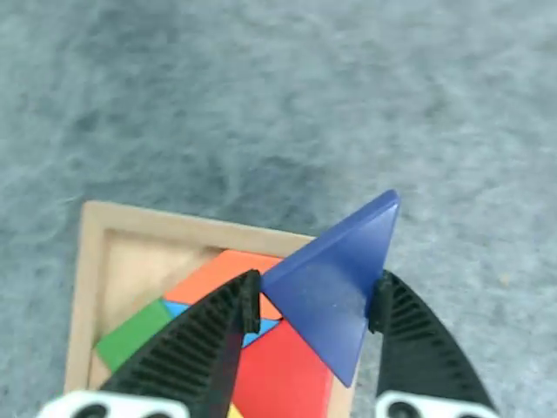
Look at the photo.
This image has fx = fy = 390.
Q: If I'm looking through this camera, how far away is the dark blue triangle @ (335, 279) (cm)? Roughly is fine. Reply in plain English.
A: In this image, the depth of the dark blue triangle @ (335, 279) is roughly 12 cm.
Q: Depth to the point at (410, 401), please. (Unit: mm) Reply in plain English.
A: Looking through the camera, the point at (410, 401) is about 75 mm away.
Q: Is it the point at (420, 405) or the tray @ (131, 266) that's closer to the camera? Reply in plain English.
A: Looking at the point at (420, 405) and the tray @ (131, 266), the camera sits closer to the point at (420, 405).
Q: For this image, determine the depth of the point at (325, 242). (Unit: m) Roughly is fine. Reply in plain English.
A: The estimated depth of the point at (325, 242) from the camera is 0.11 m.
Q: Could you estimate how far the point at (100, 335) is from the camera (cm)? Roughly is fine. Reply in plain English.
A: The point at (100, 335) is at a depth of 17 cm.
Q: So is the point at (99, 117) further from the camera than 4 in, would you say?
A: Yes
